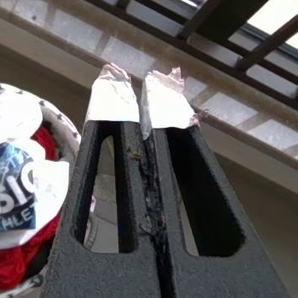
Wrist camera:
Input: How far away does point (x=19, y=258) sit from the point where this was shot?
a: 29.6 inches b: 14.8 inches c: 59.0 inches
Output: a
Input: In this image, is point (x=271, y=126) over 70 inches away from the camera?
a: No b: Yes
Output: a
Input: How long would a straight line from point (x=19, y=258) to point (x=187, y=48) be?
a: 35.4 inches b: 16.3 inches
Output: b
